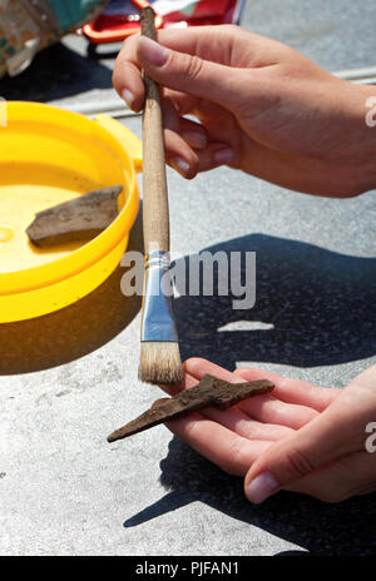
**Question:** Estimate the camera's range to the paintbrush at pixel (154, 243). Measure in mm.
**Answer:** About 515 millimetres.

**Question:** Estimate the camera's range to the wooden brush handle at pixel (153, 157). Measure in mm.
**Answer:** About 551 millimetres.

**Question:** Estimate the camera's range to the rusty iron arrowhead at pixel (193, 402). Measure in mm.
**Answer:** About 481 millimetres.

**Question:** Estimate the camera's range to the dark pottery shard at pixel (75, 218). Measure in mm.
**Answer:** About 609 millimetres.

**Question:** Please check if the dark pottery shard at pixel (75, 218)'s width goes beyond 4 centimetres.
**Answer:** No.

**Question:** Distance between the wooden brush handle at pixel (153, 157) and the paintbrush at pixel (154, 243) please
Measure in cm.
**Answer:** About 6.3 centimetres.

